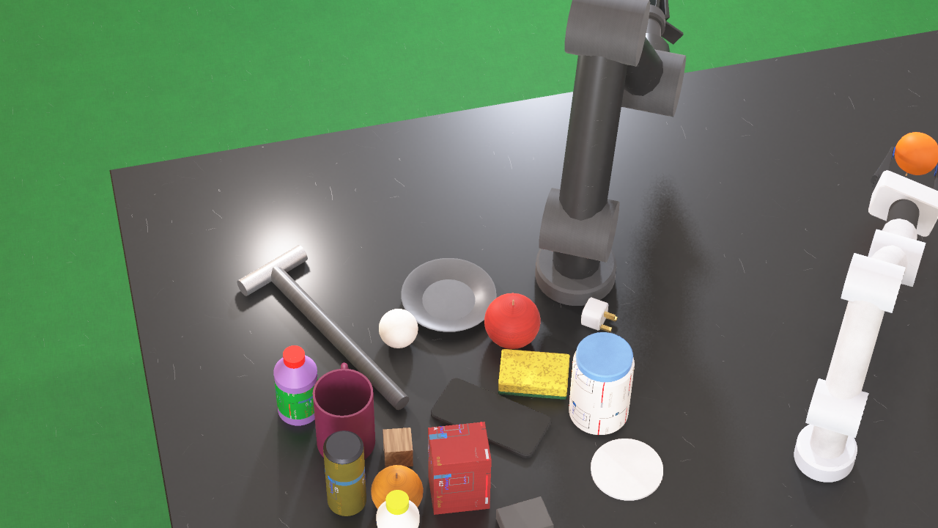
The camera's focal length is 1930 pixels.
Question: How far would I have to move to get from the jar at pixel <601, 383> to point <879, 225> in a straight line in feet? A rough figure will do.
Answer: 2 feet

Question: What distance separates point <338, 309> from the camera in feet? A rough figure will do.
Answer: 9 feet

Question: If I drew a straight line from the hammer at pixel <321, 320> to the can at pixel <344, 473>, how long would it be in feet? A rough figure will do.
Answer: 1 foot

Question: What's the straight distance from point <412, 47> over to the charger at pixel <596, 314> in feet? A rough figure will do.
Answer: 5 feet

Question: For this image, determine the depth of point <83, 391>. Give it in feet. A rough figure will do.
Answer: 12 feet

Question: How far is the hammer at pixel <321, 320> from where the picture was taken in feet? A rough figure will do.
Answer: 9 feet

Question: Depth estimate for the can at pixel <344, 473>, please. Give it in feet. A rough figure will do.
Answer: 8 feet

